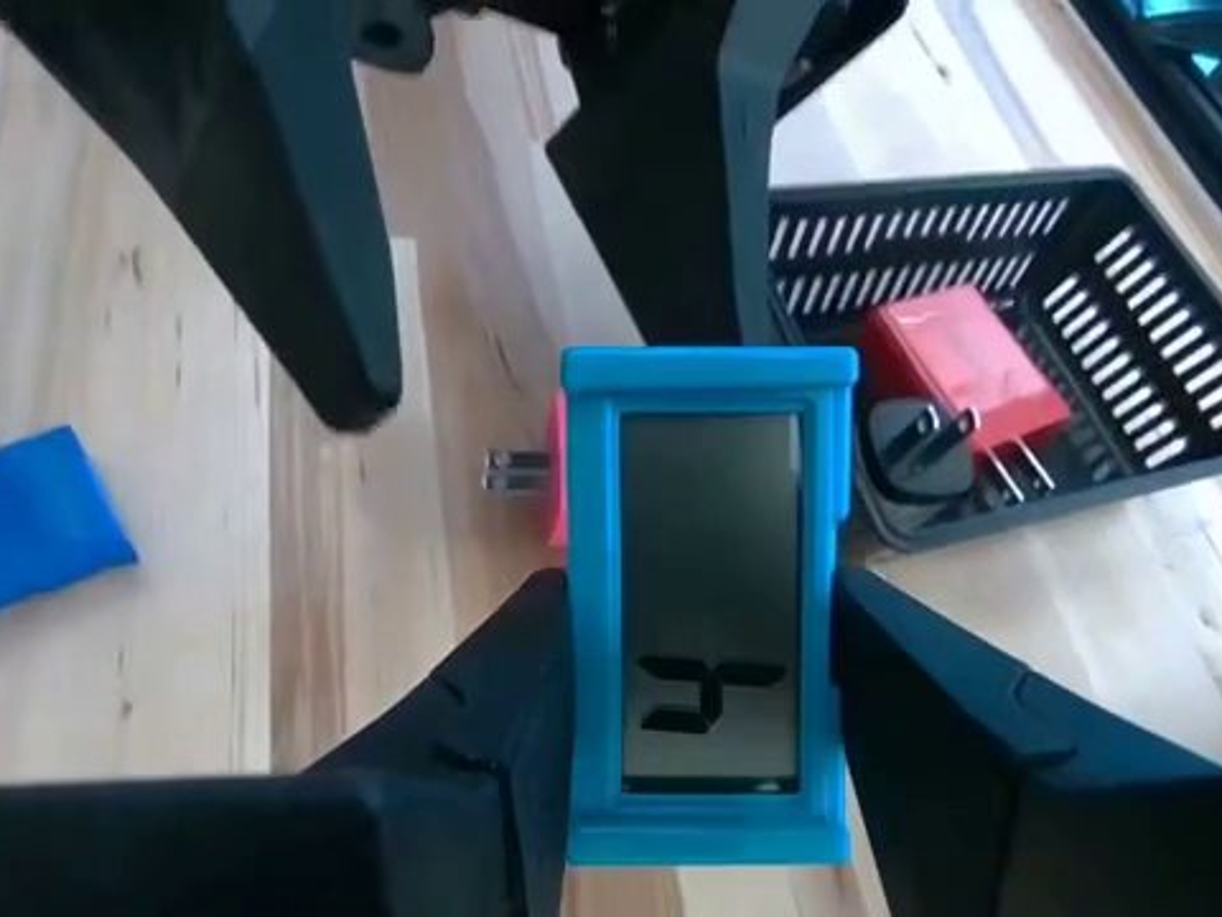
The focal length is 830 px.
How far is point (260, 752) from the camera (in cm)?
18.7
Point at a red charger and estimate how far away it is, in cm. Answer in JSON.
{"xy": [940, 352], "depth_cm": 25.3}
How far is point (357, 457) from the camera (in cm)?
22.9
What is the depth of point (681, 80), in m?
0.14
